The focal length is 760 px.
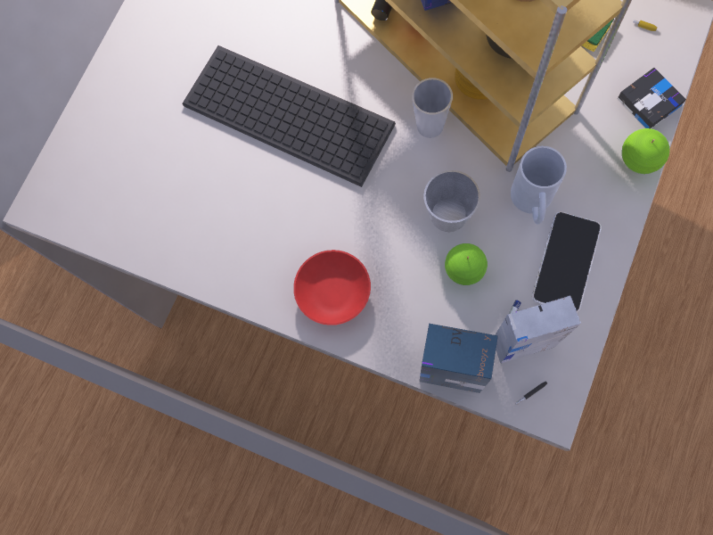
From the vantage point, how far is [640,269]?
7.045 feet

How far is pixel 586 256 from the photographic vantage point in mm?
1225

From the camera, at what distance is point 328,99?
1.32 m

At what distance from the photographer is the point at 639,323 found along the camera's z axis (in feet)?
6.91

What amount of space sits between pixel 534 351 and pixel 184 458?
124.4 cm

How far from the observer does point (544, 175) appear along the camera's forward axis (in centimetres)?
125.6

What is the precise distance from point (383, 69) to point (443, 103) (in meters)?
0.15

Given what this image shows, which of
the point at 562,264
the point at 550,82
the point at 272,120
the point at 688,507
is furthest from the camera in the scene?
the point at 688,507

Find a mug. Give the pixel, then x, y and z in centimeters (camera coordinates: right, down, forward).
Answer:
[540, 173], at (30.6, -15.6, 125.8)

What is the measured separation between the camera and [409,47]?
1.34m

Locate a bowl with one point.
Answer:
(331, 287)

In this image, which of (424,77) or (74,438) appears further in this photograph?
(74,438)

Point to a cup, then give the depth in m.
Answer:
[431,101], 1.277 m

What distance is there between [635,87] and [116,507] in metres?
1.67

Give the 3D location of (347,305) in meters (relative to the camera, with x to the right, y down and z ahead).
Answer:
(-0.015, 0.062, 1.232)

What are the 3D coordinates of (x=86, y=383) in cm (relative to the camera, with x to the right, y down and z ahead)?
(-76.9, 33.2, 215.7)

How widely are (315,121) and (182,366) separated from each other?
1085mm

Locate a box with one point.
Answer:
(651, 98)

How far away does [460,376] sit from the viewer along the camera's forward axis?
105.6 centimetres

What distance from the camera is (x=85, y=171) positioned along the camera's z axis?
4.367 feet
